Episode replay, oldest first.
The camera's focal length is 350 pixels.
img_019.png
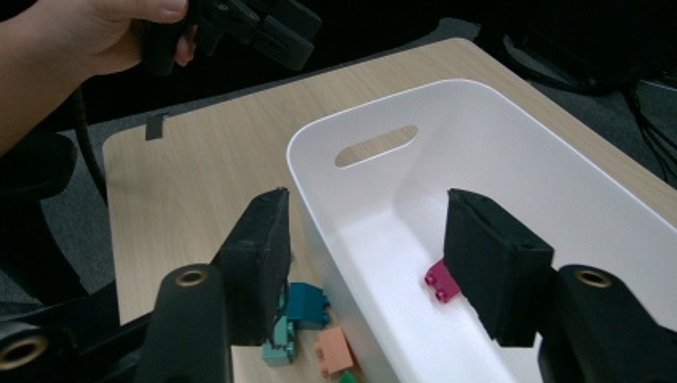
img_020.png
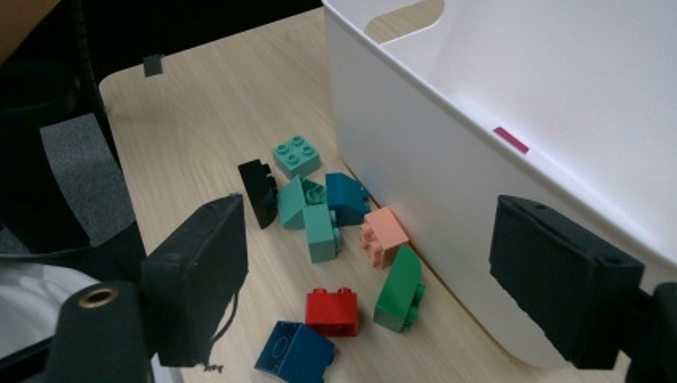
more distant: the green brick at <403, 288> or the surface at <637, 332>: The green brick at <403, 288>
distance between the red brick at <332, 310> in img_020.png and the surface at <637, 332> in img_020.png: 16.8cm
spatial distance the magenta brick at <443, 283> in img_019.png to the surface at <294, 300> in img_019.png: 13.3cm
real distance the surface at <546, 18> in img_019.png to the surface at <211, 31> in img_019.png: 180.2cm
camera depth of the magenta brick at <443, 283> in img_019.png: 31.0cm
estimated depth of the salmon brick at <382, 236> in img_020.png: 24.1cm
